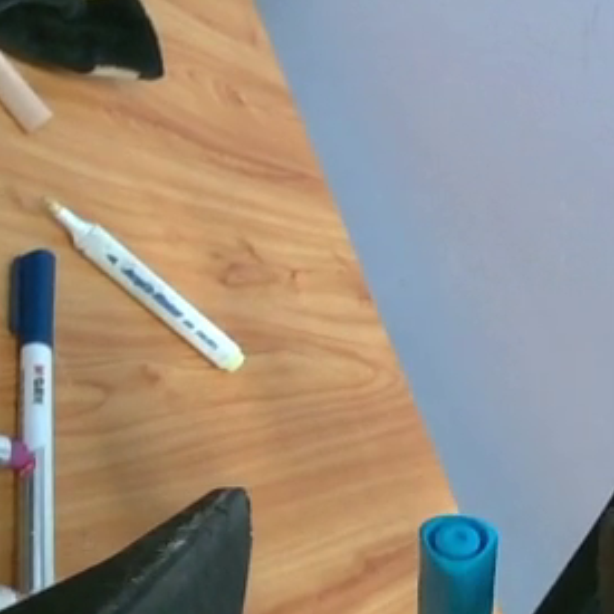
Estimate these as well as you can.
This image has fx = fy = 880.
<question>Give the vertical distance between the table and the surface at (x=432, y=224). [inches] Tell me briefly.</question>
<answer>Measured up from the table, the surface at (x=432, y=224) is at 1.7 inches.</answer>
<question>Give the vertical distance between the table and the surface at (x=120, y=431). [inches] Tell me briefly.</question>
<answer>Measured up from the table, the surface at (x=120, y=431) is at 0.0 inches.</answer>
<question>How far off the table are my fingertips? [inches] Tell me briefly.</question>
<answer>The tool tip's height over the table is 6.3 inches.</answer>
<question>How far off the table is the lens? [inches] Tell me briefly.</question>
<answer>The lens's height over the table is 8.7 inches.</answer>
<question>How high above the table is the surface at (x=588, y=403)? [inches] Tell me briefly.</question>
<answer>The surface at (x=588, y=403) is 3.9 inches above the table.</answer>
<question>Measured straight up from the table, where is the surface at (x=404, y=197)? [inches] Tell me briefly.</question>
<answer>Relative to the table, the height of the surface at (x=404, y=197) is 1.2 inches.</answer>
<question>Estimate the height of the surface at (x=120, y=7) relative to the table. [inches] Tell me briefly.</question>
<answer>The surface at (x=120, y=7) is 1.1 inches above the table.</answer>
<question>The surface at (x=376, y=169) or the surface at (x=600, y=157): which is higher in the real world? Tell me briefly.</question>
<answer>The one that's higher is the surface at (x=600, y=157).</answer>
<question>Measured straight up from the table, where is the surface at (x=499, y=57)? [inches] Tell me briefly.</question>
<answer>Measured up from the table, the surface at (x=499, y=57) is at 5.4 inches.</answer>
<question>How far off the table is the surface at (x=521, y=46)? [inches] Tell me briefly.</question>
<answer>Relative to the table, the height of the surface at (x=521, y=46) is 6.1 inches.</answer>
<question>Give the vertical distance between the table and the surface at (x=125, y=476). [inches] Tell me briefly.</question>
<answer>Measured up from the table, the surface at (x=125, y=476) is at 0.0 inches.</answer>
